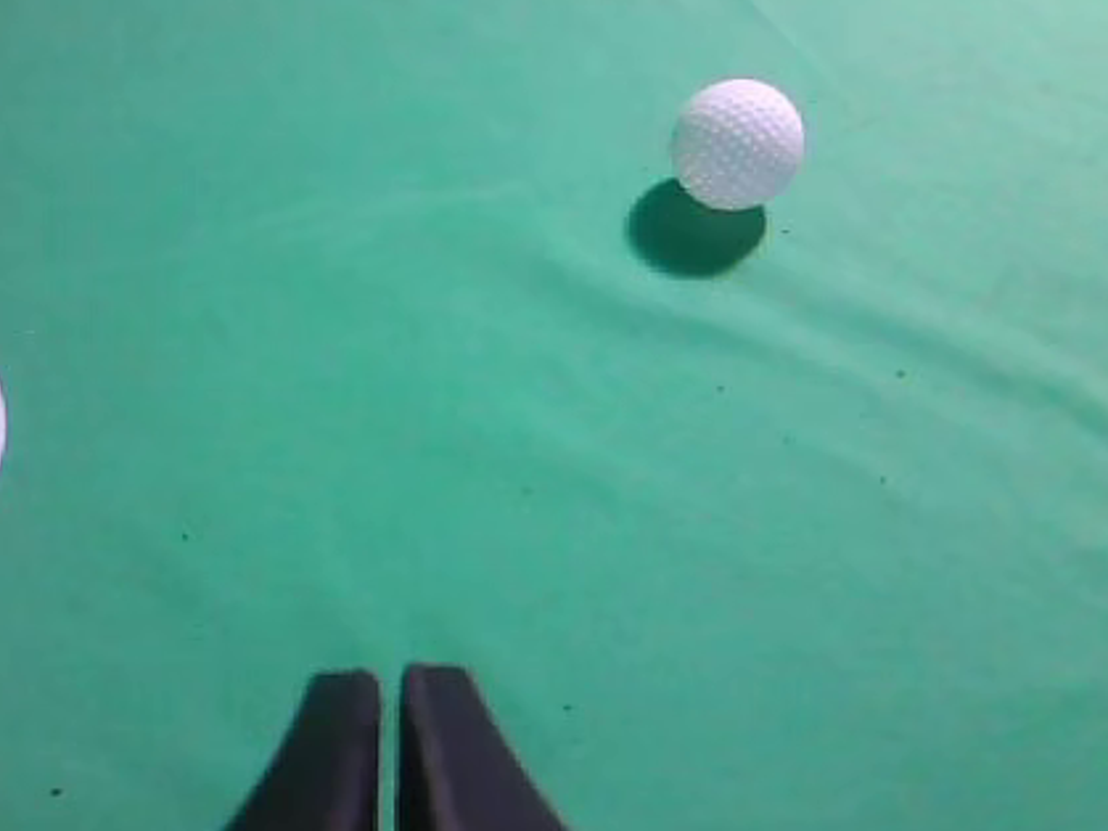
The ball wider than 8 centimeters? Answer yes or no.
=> no
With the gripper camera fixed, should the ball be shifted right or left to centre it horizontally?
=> left
